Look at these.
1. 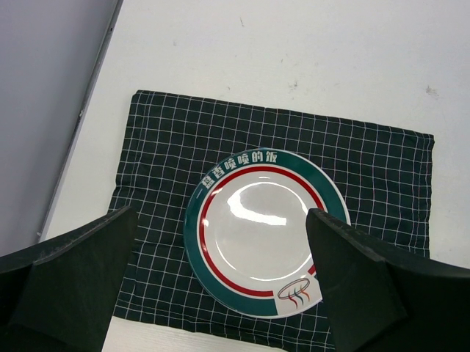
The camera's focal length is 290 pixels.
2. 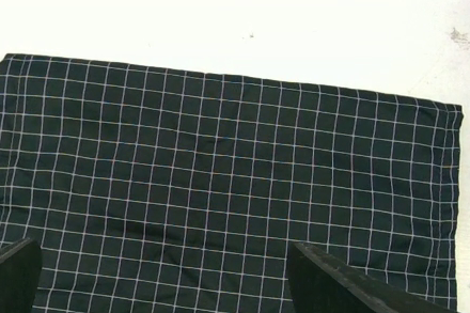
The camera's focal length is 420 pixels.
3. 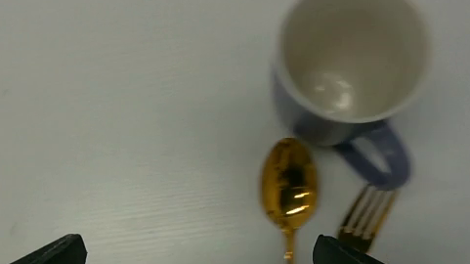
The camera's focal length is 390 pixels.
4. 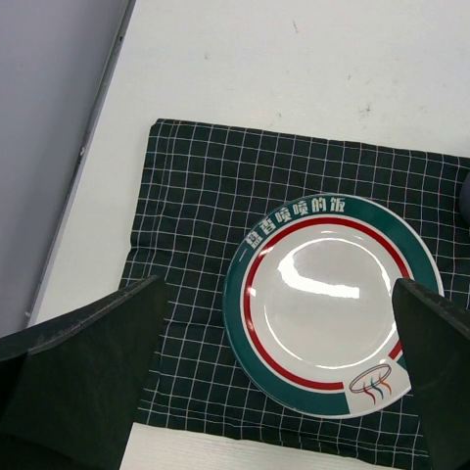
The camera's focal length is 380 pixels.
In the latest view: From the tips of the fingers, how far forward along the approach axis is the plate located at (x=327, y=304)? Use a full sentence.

The approach depth from the fingertips to the plate located at (x=327, y=304) is about 9.9cm.

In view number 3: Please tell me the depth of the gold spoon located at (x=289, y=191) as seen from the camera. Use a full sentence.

Looking through the camera, the gold spoon located at (x=289, y=191) is about 28.2cm away.

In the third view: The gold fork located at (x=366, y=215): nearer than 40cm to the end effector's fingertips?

Yes

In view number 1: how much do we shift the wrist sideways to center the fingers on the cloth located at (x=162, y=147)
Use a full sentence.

The TCP must translate sideways to align with the cloth located at (x=162, y=147), by 8.7cm to the left.

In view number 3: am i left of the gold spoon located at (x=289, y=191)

Yes

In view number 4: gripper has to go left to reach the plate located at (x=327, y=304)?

No

